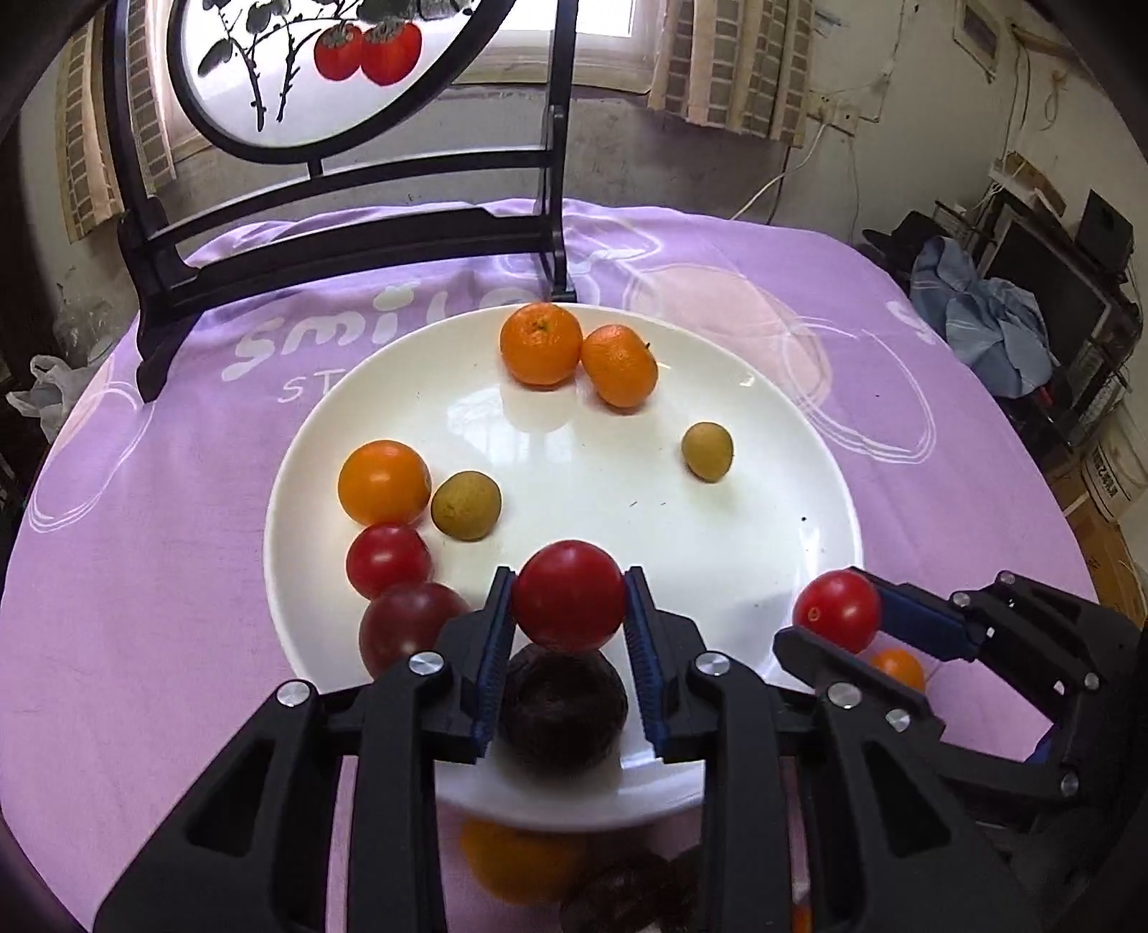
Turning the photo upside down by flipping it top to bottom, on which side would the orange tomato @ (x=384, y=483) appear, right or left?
left
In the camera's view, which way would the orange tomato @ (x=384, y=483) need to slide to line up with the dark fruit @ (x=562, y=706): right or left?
right
